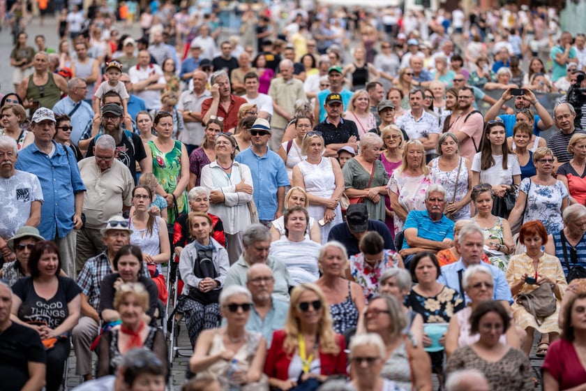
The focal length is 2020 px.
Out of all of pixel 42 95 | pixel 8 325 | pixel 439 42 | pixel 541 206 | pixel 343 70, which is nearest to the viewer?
pixel 8 325

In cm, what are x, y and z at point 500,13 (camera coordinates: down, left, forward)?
(-696, -795, 7756)

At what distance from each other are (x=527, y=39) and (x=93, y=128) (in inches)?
1613

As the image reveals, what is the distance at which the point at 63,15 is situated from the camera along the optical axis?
69312 mm

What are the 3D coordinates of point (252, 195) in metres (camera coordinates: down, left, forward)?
(0.00, 0.43, 21.12)

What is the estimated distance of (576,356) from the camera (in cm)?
1453

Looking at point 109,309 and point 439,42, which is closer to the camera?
point 109,309

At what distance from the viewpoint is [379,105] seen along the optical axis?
25.4 meters

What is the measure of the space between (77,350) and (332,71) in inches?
489

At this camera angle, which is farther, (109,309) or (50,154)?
(50,154)

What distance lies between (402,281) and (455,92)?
10585 millimetres

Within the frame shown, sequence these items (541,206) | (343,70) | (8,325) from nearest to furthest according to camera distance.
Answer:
(8,325)
(541,206)
(343,70)

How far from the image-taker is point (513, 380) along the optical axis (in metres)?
14.1

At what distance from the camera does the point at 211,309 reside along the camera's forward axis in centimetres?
1747

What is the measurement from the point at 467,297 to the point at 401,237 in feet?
12.3

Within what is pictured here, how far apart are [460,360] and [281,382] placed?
4.17 ft

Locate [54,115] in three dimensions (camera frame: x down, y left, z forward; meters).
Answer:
(-0.85, 2.53, 21.53)

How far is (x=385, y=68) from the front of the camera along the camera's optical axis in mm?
39281

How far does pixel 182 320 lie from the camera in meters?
20.6

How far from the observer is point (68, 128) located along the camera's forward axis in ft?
69.5

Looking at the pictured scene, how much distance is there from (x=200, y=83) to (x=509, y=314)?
534 inches

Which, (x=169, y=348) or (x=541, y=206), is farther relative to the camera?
(x=541, y=206)

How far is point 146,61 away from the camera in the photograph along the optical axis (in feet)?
105
